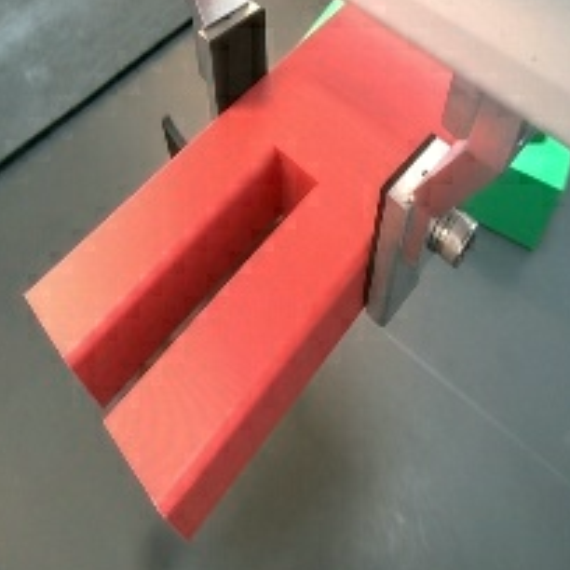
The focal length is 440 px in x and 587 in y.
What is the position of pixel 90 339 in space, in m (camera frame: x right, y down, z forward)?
(-0.053, 0.011, 0.119)

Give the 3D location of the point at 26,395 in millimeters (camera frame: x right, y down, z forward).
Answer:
(-180, 58, 301)

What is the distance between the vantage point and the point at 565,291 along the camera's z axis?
0.318 m

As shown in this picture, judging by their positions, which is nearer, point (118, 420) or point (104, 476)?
point (118, 420)

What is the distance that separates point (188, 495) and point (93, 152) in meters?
0.372

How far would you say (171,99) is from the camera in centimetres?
44.4

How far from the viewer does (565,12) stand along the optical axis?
0.190 ft

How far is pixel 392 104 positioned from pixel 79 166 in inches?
13.58

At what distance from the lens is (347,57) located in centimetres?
16.1

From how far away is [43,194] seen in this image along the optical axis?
0.391m

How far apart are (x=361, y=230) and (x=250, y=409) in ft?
0.166

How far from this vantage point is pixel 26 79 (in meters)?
0.415

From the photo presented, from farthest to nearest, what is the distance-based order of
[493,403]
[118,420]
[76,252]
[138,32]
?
[138,32], [493,403], [76,252], [118,420]

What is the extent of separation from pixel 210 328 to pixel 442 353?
226 millimetres

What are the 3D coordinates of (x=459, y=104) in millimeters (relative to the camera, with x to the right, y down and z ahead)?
(42, -33, 106)

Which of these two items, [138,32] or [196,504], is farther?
[138,32]

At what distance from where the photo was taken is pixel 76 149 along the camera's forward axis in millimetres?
417

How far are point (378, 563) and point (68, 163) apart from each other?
0.366 metres

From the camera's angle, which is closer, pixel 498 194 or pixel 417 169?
pixel 417 169

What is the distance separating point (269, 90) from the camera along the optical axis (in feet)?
0.512

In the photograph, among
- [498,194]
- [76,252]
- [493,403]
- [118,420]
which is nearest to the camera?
[118,420]

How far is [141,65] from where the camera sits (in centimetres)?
47.4

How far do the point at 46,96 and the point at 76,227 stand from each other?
0.124 meters
